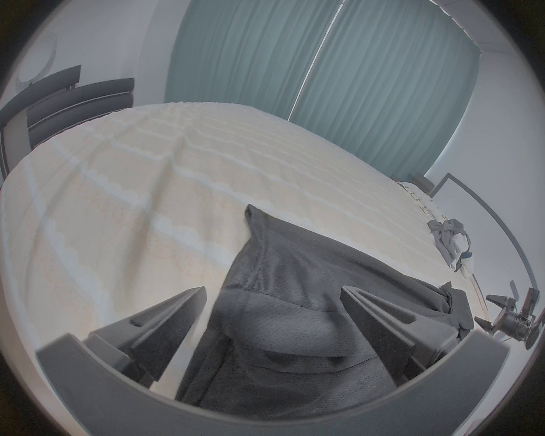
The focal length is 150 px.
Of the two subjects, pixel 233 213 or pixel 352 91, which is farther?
pixel 352 91

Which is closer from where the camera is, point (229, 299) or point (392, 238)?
point (229, 299)

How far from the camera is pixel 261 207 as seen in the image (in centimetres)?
16.7

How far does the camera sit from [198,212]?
130 millimetres

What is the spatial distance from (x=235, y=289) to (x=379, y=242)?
238mm

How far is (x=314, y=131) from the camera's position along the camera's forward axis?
4.364 ft

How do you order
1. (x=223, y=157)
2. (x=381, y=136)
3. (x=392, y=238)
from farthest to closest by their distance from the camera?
(x=381, y=136)
(x=392, y=238)
(x=223, y=157)

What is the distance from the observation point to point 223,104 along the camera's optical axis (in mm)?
721

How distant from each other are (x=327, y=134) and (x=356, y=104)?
42.6 cm

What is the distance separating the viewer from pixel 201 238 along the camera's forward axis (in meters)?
0.114

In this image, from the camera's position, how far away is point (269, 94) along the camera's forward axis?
1183 mm

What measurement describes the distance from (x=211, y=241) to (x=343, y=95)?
164.7 centimetres

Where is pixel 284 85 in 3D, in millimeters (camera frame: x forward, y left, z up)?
(1103, -120, 1259)

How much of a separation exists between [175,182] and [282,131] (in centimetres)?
53.1

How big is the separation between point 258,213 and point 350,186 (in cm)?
31.4

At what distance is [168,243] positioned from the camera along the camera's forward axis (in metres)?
0.099

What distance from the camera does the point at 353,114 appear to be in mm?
1124

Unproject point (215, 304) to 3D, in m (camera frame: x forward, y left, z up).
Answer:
(0.084, 0.037, -0.056)

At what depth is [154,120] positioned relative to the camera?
0.243 m

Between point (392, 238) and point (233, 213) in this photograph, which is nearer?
point (233, 213)

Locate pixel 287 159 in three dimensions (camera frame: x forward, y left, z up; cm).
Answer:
(31.1, -3.4, 12.9)

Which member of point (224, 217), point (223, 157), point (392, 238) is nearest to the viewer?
point (224, 217)

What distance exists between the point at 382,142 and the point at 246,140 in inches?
62.98
